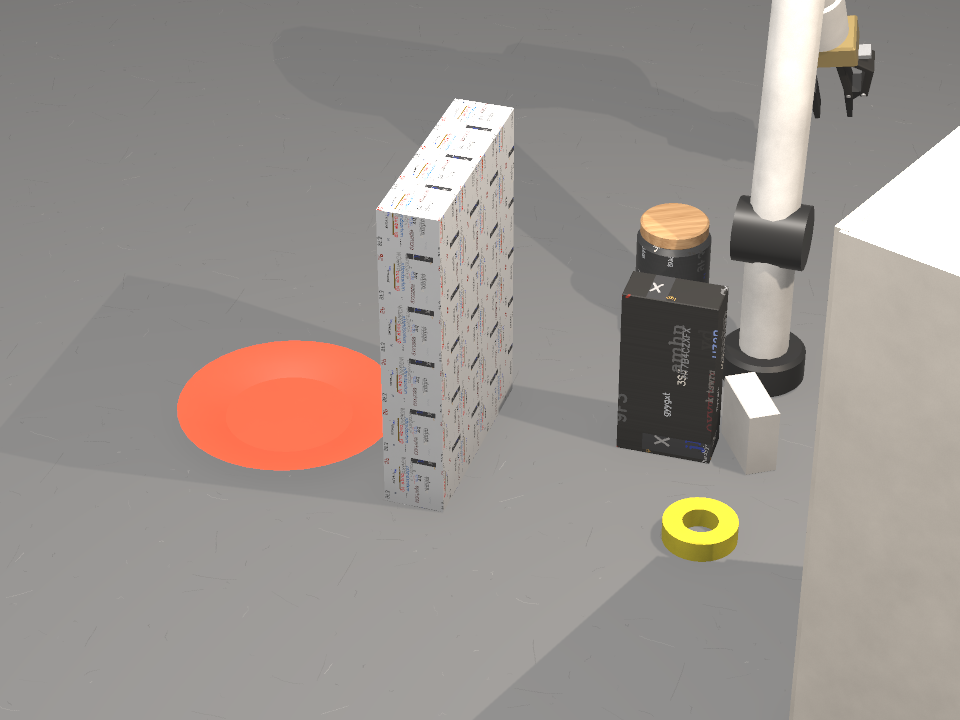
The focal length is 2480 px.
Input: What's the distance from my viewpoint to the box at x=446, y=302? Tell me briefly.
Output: Its depth is about 2.09 metres.
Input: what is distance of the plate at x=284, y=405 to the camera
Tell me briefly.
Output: 2.33 metres or so.
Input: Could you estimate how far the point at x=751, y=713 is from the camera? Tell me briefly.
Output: Its depth is about 1.99 metres.
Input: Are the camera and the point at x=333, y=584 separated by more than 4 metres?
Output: no
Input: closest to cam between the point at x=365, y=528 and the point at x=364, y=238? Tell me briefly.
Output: The closer one is the point at x=365, y=528.
